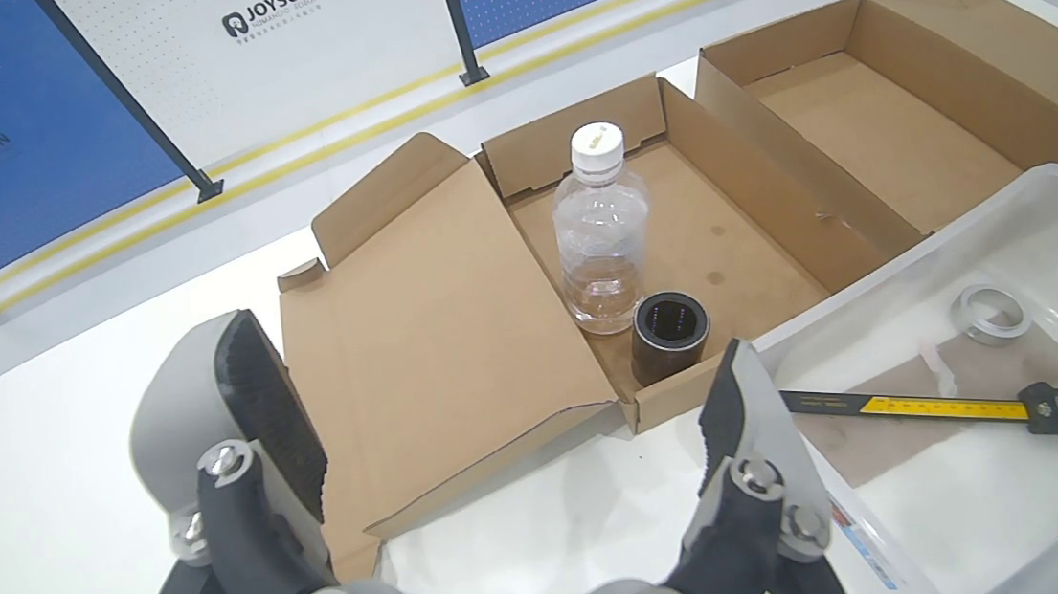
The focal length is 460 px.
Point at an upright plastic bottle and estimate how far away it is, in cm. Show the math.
Pixel: (600, 243)
Edges: (554, 228), (647, 228)
Size in pixels = 647 - 554 = 93 px
Actual size ~ 6.2 cm
Distance = focal length * actual size / size in pixels = 460 * 6.2 / 93 = 30.7 cm
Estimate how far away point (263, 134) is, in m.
2.240
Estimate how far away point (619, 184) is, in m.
0.291
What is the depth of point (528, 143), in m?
0.483
